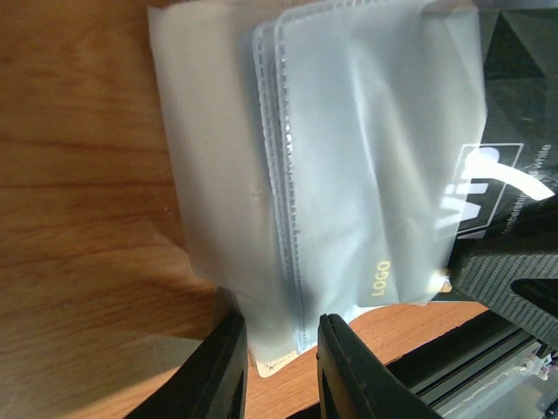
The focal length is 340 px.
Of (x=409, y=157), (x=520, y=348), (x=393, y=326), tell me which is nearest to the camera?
(x=409, y=157)

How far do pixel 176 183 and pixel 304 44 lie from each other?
0.04m

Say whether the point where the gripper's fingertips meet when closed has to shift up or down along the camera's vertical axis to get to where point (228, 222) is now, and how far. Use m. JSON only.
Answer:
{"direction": "up", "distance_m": 0.032}

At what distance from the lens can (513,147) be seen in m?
0.08

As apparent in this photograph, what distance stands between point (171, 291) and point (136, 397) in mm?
34

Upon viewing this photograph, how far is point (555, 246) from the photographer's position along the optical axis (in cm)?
8.8

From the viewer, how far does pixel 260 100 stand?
0.216 ft

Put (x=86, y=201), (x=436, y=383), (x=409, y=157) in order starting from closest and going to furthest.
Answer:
(x=86, y=201), (x=409, y=157), (x=436, y=383)

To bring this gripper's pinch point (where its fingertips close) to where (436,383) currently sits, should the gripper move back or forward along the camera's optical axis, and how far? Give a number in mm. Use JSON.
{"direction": "forward", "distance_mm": 131}

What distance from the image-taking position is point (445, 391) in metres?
0.24

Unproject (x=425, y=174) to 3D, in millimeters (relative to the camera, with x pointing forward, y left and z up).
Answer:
(88, -39, 9)

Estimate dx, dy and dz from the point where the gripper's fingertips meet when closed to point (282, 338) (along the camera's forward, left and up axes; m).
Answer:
(0.008, 0.000, -0.004)

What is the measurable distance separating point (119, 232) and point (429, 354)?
20.7 centimetres

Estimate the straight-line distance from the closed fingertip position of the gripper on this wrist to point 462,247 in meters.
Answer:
0.06

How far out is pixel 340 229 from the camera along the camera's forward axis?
3.51 inches

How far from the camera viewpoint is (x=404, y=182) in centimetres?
8.8

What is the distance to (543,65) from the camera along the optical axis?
74mm

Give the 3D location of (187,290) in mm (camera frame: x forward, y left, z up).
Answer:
(82, 21, -19)

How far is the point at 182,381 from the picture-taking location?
0.196 ft

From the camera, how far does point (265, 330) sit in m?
0.10

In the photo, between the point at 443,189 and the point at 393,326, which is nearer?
the point at 443,189

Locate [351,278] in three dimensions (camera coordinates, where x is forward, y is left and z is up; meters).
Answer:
(0.103, -0.023, -0.021)

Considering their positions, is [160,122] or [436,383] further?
[436,383]

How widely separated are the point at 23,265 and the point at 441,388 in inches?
10.37

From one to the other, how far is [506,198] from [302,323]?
2.65 inches

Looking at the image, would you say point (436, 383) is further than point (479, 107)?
Yes
